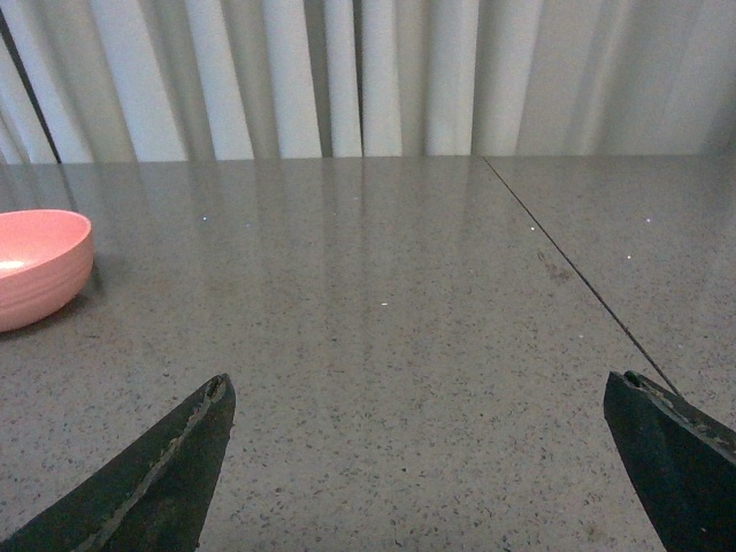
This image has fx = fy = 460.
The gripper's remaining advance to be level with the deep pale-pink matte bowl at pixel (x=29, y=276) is 18 cm.
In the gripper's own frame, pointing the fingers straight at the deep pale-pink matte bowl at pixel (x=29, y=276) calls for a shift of 23 cm to the left and 8 cm down.
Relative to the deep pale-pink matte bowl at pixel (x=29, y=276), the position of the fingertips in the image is lower.
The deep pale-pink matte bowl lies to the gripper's left.
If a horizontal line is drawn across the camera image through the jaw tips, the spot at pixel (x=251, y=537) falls below it.
